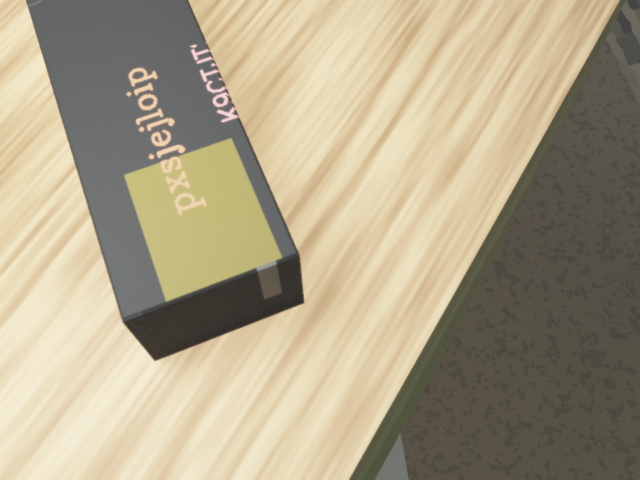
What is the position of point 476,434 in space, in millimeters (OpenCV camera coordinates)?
(193, 240, 858)

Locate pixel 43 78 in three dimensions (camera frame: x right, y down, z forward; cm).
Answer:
(-10.8, -6.3, 27.1)

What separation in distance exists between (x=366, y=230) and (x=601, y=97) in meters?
0.959

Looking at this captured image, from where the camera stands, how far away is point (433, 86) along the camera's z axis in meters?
0.266

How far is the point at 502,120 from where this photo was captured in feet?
0.850

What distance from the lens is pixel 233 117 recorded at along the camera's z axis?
21.3 centimetres

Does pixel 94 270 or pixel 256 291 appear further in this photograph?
pixel 94 270

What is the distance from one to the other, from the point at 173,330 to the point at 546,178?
0.899 metres

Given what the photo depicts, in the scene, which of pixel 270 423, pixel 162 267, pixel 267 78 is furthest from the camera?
pixel 267 78

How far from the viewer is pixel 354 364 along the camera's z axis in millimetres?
220

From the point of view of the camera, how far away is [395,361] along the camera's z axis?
220 millimetres

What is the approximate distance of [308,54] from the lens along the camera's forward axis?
0.274 m

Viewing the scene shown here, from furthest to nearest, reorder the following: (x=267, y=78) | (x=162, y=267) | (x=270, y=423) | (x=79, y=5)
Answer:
(x=267, y=78)
(x=79, y=5)
(x=270, y=423)
(x=162, y=267)

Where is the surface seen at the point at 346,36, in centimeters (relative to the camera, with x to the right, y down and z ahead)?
(1.1, -8.1, 27.8)

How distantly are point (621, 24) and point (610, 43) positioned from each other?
8.5cm

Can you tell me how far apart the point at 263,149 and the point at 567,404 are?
74.0 cm

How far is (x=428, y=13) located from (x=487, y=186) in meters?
0.082

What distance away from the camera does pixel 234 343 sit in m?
0.223

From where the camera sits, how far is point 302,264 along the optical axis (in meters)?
0.235

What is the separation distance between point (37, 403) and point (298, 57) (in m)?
0.157

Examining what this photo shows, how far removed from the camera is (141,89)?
0.716 feet

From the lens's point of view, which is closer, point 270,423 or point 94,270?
point 270,423

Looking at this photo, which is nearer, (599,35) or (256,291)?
(256,291)
